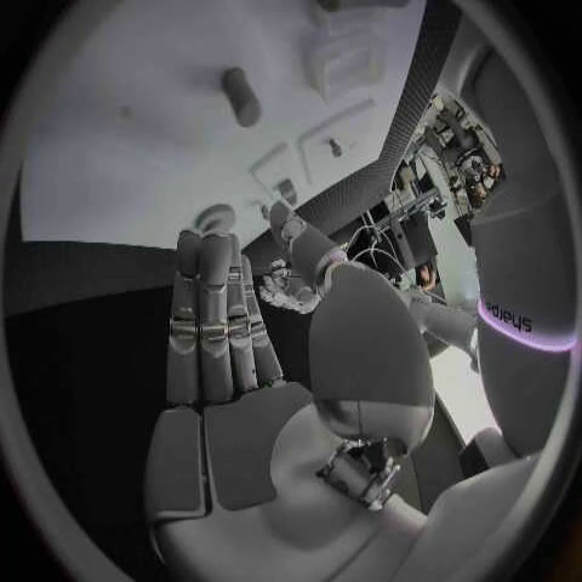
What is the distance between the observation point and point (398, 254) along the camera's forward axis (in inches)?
43.12

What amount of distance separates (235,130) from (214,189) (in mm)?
71

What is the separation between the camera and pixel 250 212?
264 mm

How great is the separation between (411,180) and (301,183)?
56.54 inches

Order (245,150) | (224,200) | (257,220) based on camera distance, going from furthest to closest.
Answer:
(257,220) → (224,200) → (245,150)

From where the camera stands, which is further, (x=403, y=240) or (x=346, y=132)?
(x=403, y=240)

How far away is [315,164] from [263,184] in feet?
0.28

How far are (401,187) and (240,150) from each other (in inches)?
58.53

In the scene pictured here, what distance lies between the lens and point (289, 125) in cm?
14.0

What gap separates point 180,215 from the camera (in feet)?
0.57

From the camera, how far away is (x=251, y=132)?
130 mm

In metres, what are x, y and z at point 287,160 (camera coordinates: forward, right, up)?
(0.189, 0.002, 0.137)

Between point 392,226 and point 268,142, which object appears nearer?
point 268,142

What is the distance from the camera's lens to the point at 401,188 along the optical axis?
1.07 meters

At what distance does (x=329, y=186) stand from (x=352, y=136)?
0.12 meters

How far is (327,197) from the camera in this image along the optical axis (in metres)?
0.36

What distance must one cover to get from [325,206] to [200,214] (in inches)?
12.66

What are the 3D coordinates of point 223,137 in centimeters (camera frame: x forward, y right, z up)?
(11.8, -5.8, 11.3)

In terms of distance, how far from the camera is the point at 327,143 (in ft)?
0.61

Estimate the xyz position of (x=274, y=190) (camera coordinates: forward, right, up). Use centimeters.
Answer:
(23.7, -1.9, 12.5)

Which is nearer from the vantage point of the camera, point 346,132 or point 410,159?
point 346,132

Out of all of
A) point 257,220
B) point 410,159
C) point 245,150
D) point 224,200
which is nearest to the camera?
point 245,150

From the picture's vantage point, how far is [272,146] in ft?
0.52
